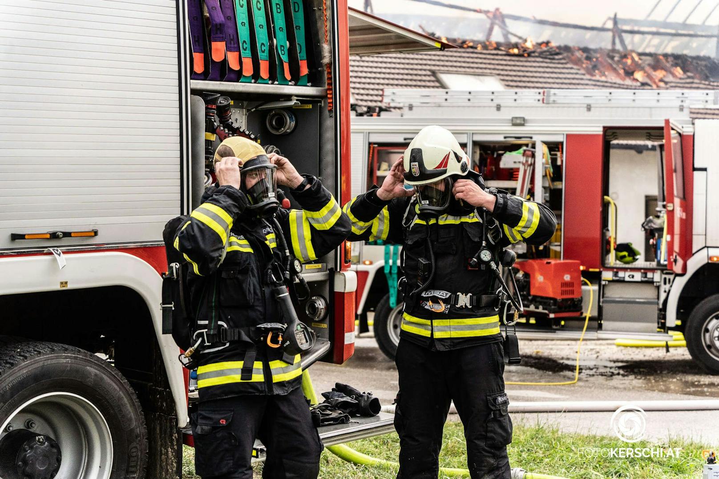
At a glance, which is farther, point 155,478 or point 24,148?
point 155,478

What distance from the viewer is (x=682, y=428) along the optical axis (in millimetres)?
6031

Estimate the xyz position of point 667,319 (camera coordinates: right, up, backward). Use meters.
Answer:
(2.97, -0.77, -7.96)

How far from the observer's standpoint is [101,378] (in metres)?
3.44

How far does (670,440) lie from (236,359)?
135 inches

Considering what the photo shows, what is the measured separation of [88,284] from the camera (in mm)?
3342

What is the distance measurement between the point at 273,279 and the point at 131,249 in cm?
66

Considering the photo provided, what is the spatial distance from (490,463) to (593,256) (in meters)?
5.01

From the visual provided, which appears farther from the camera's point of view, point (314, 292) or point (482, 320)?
point (314, 292)

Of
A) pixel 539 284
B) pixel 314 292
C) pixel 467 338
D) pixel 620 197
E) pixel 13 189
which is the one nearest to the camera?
pixel 13 189

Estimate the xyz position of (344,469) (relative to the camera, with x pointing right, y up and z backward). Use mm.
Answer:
(-86, -1325, -4754)

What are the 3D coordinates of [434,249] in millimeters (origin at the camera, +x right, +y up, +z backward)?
(346, -45, -3805)

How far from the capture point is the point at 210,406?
10.5ft

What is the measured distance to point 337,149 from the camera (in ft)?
14.4

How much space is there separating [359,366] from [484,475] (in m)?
4.86

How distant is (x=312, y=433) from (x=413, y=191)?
128cm

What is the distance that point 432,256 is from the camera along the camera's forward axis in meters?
3.80

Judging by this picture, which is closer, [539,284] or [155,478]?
[155,478]

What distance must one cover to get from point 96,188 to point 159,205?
1.00ft

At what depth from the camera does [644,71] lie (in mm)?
20188

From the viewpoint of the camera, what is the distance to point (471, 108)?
28.5 ft

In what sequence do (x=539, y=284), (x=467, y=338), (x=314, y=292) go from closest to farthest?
(x=467, y=338)
(x=314, y=292)
(x=539, y=284)

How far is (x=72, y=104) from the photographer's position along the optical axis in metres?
3.30
